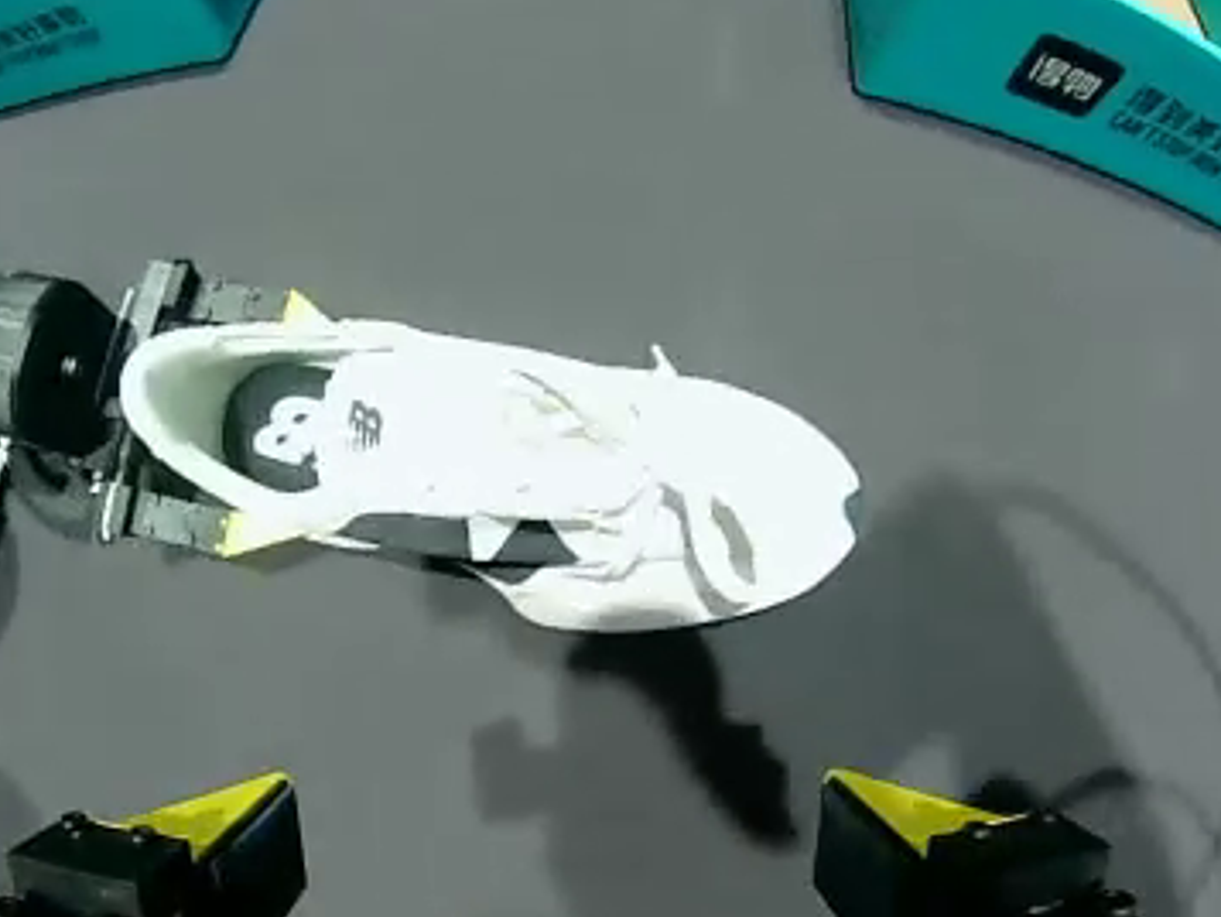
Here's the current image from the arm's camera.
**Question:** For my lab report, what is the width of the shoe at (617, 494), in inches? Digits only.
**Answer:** 3.3

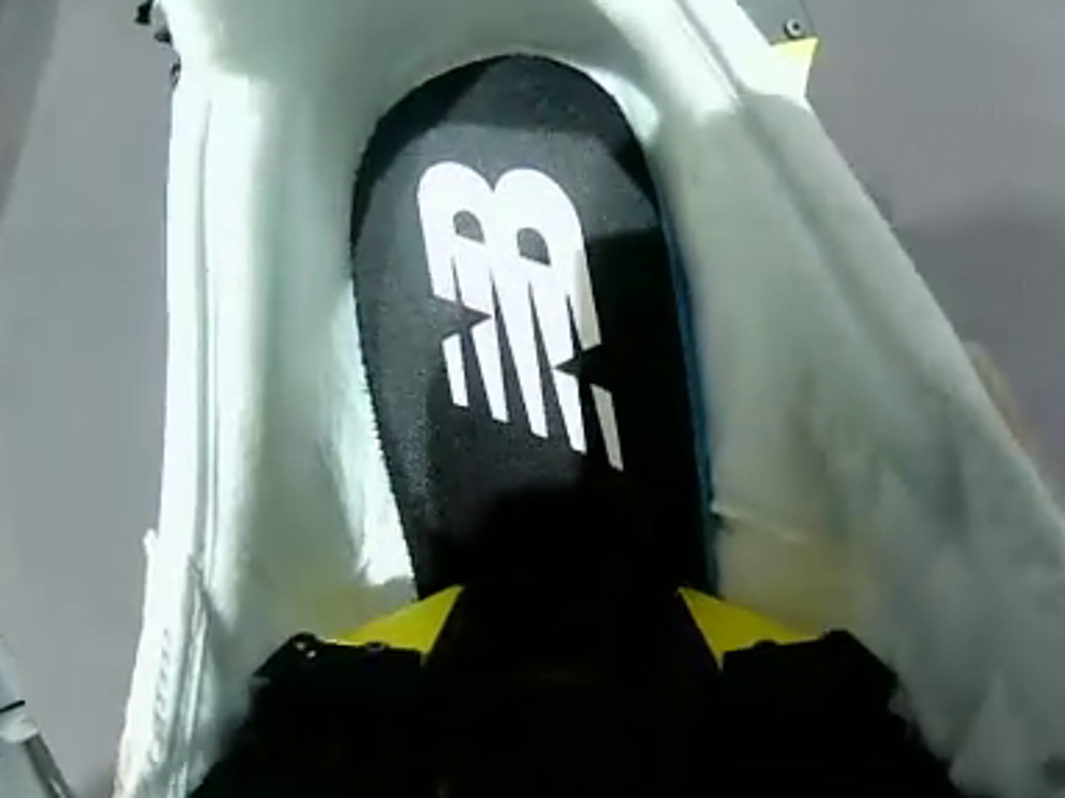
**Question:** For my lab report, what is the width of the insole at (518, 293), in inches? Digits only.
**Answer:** 2.3

